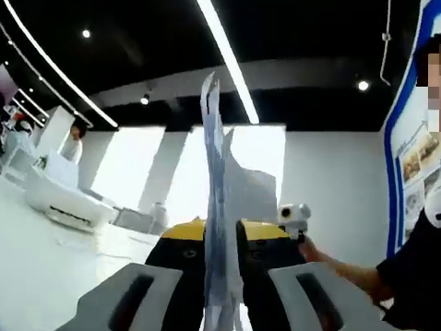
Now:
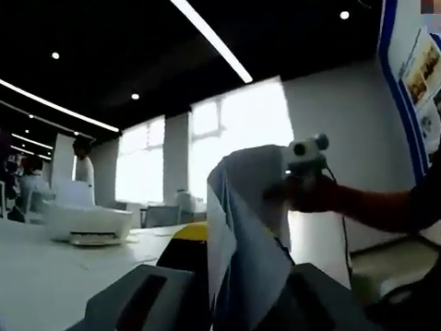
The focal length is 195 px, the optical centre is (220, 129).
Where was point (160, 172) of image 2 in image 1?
[143, 180]
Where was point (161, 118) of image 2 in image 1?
[161, 129]
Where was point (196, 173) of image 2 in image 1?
[176, 192]
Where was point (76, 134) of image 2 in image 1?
[75, 113]
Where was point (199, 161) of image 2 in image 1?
[183, 183]
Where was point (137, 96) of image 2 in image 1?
[145, 101]
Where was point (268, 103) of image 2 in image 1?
[270, 145]
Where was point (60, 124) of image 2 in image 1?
[64, 98]
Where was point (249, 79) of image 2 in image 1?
[256, 121]
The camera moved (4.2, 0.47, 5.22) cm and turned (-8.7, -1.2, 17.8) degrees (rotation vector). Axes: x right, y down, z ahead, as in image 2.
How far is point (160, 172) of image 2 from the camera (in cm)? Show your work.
In image 1: (143, 180)
Lens distortion: too large to triangulate
Depth ≈ 351.1 cm
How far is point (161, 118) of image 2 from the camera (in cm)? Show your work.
In image 1: (161, 129)
Lens distortion: small
With the camera's turn undone = (161, 129) rotated by (8.7, 1.2, -17.8) degrees = (163, 117)
Shift in x = 163 − 161 = 2 px, too small to triangulate
Depth ≈ 393.1 cm
